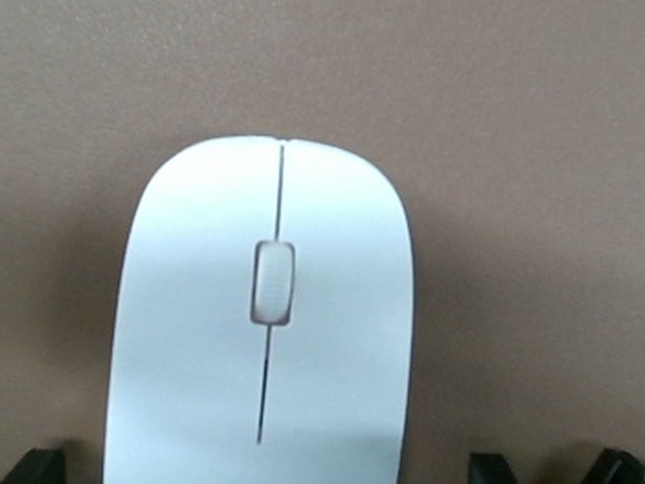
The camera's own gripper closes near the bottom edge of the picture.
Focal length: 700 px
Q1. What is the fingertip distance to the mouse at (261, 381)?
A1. Approx. 33 mm.

